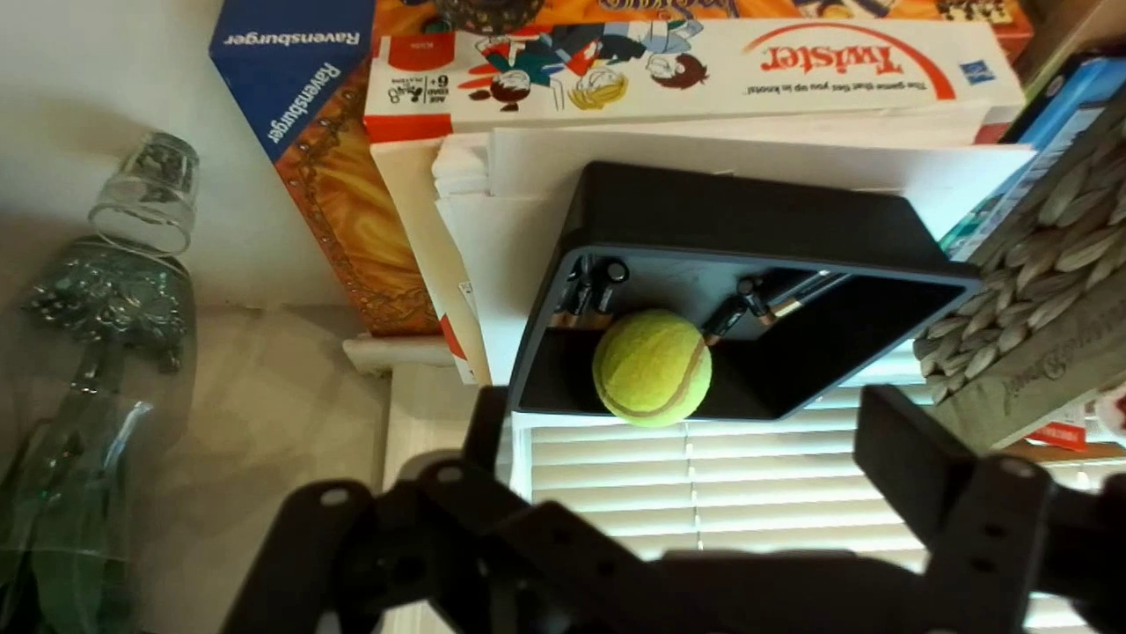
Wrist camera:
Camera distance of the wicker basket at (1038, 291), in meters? approx. 0.376 meters
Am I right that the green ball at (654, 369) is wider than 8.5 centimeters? no
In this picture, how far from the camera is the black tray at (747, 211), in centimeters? approx. 24.8 centimeters
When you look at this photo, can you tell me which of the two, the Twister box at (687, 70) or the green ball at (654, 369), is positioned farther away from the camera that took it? the green ball
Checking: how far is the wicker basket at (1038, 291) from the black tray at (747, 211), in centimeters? approx. 24.3 centimeters
